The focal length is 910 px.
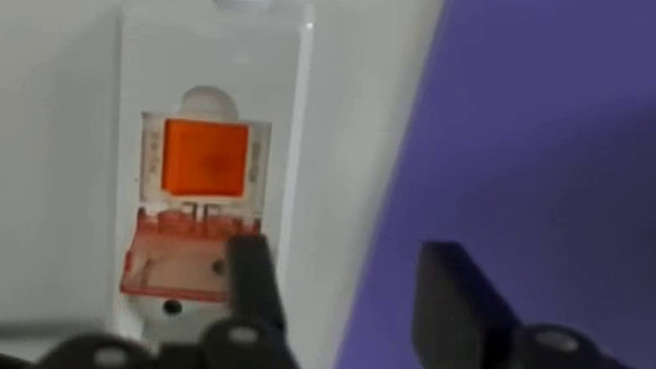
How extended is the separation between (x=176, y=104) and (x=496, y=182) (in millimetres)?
98

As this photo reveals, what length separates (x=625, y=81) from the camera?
0.269 metres

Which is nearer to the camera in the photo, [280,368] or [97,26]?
[280,368]

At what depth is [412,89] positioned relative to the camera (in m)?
0.268

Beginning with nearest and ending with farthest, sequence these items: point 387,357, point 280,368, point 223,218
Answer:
point 280,368 < point 223,218 < point 387,357

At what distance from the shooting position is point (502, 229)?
0.930 feet

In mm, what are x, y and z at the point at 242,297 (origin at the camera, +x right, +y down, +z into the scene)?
(-13, 18, 142)

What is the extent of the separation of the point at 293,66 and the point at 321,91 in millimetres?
20

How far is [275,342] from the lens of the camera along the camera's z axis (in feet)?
0.416

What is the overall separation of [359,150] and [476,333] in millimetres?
137

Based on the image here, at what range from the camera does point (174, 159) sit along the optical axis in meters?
0.245

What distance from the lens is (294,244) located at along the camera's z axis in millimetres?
284

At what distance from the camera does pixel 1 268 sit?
0.283 metres

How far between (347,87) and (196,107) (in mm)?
47

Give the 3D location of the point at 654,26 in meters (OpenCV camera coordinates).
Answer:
(0.086, -0.043, 0.264)

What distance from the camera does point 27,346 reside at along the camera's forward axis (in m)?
0.293

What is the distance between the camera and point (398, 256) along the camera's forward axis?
286 millimetres

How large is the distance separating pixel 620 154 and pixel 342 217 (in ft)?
0.264

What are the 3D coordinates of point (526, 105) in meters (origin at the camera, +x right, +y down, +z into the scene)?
(0.055, -0.022, 0.270)

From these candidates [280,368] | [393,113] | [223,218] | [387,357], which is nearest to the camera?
[280,368]

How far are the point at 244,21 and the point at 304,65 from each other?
0.021m

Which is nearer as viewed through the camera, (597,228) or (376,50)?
(376,50)
